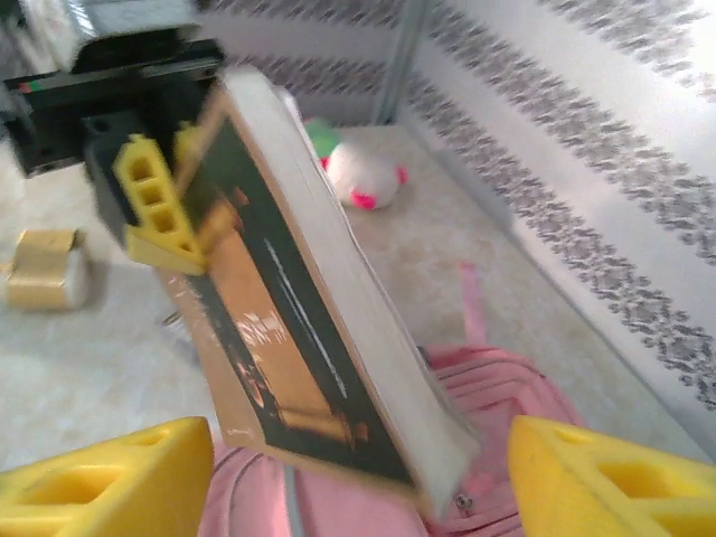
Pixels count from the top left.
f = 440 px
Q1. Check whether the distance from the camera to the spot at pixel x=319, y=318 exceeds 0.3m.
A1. no

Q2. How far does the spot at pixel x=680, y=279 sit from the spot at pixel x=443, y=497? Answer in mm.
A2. 546mm

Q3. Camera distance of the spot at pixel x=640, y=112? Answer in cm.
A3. 54.0cm

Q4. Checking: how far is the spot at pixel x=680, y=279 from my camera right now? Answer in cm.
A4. 53.3cm

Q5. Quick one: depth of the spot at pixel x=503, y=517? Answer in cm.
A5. 36.5cm

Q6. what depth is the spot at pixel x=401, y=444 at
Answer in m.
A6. 0.136m

